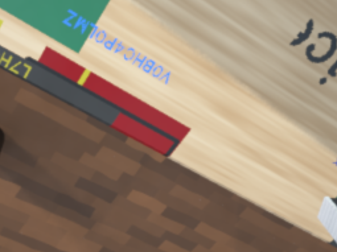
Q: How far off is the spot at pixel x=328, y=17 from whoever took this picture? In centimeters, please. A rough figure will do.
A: 18
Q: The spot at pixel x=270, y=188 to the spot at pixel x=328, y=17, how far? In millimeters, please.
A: 91
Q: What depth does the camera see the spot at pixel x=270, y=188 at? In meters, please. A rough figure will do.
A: 0.22
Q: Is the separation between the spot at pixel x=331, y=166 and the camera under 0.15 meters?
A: No
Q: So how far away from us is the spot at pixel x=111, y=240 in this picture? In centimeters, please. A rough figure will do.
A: 123
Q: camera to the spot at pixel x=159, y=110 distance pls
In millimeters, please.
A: 184
